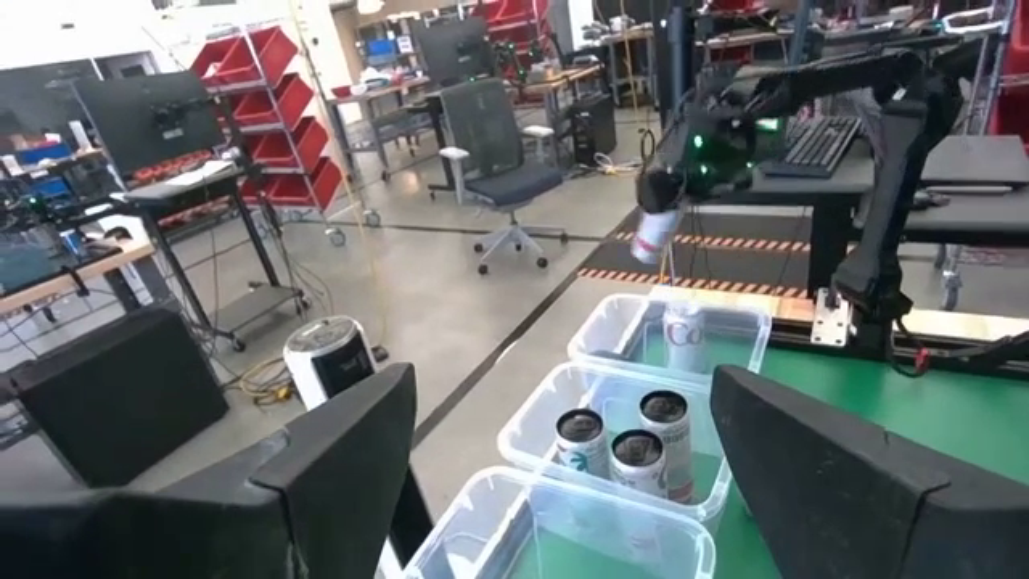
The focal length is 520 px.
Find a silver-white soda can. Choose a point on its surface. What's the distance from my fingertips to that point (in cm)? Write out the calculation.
Where the fingertips would meet: pixel (567, 385), depth ~ 11.0 cm
Silver-white soda can: pixel (581, 423), depth ~ 60.1 cm
Forward = object depth - fingertip depth = 60.1 - 11.0 = 49.1 cm
Right of the fingertips ~ 6.2 cm
Down from the fingertips ~ 13.0 cm
Straight-line distance = sqrt(forward**2 + right**2 + down**2) = sqrt(49.1**2 + 6.2**2 + 13.0**2) = 51.2 cm
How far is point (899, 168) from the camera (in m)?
0.677
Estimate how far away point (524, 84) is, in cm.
523.6
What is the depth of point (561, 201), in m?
4.404
